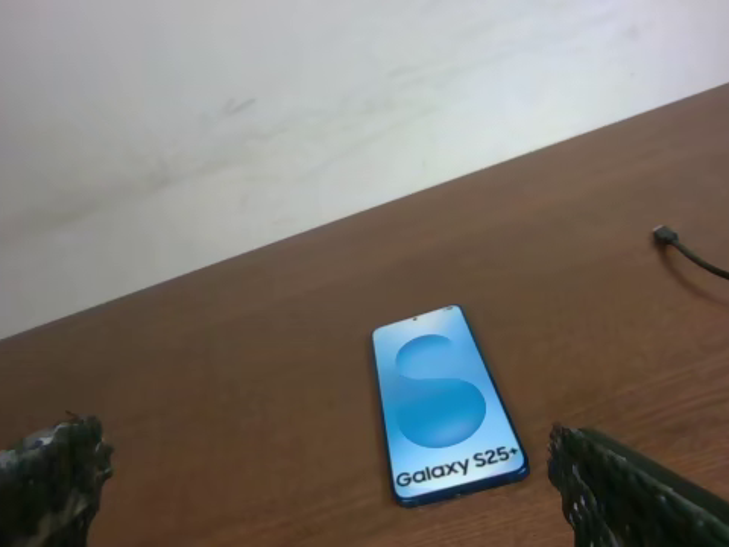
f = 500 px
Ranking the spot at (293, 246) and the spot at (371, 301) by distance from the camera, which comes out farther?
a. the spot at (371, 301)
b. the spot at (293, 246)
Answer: b. the spot at (293, 246)
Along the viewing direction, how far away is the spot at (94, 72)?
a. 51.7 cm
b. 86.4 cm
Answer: a. 51.7 cm
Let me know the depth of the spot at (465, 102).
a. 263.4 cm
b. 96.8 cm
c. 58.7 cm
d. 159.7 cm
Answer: c. 58.7 cm
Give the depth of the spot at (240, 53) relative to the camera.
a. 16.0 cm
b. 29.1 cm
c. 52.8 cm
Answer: c. 52.8 cm
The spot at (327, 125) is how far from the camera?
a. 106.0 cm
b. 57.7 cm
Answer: b. 57.7 cm
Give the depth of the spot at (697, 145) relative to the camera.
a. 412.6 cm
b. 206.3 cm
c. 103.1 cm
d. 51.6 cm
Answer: d. 51.6 cm
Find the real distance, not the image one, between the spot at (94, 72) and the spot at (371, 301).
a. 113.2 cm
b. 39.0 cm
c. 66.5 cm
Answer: b. 39.0 cm
